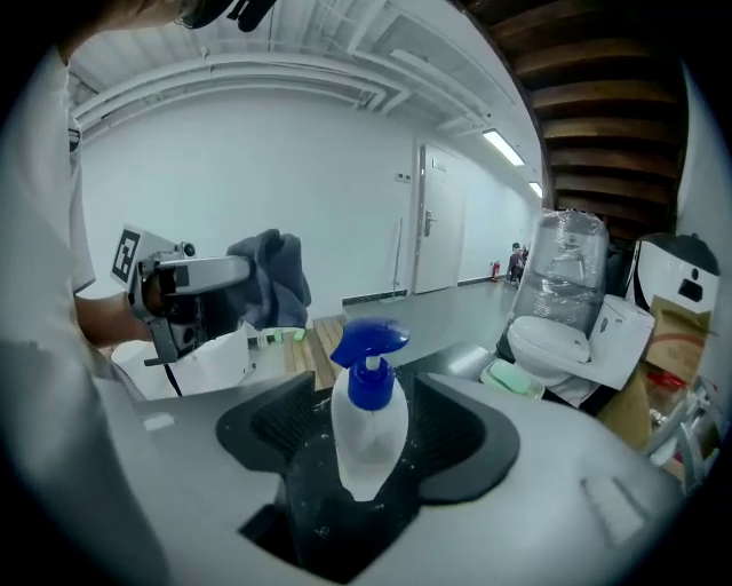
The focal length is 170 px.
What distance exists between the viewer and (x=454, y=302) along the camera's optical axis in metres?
2.201

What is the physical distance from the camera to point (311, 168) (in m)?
1.417

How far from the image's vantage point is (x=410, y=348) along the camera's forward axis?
1.398 m

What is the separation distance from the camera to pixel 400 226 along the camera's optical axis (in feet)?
6.455

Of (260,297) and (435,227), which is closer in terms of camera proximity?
(260,297)

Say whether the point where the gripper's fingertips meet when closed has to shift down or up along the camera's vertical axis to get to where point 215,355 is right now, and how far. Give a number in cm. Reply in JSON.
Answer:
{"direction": "down", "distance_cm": 43.2}

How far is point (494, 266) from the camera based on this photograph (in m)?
3.066

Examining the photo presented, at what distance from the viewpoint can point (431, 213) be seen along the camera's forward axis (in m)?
2.074

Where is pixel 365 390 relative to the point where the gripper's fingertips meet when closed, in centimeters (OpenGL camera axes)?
(0.9, -0.9, 1.3)

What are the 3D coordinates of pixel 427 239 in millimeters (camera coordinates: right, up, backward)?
(856, 614, -2158)

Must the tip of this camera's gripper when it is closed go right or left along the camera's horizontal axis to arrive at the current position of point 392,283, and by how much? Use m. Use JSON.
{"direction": "right", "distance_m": 0.388}

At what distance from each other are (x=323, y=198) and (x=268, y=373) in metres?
1.666

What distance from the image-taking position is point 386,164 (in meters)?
1.687

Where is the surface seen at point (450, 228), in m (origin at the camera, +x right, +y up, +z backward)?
(1.274, 0.842, -2.280)

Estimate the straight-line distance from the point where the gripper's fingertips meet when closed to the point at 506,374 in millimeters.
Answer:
342

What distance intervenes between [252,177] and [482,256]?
3582 mm

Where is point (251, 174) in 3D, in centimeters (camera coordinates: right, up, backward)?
(-98.7, 98.9, -121.1)

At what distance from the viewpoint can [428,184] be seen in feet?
6.382

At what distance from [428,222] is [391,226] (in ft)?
1.819

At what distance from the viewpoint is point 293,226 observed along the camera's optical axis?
4.928 feet

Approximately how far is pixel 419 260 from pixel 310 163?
168.5cm

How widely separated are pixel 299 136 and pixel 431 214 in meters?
1.775

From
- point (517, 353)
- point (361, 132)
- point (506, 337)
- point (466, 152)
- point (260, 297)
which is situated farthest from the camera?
point (466, 152)

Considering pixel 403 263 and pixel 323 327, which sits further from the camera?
pixel 403 263

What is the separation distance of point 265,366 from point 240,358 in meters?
0.236

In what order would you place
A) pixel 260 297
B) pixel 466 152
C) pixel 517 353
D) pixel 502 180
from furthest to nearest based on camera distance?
pixel 502 180 → pixel 466 152 → pixel 517 353 → pixel 260 297
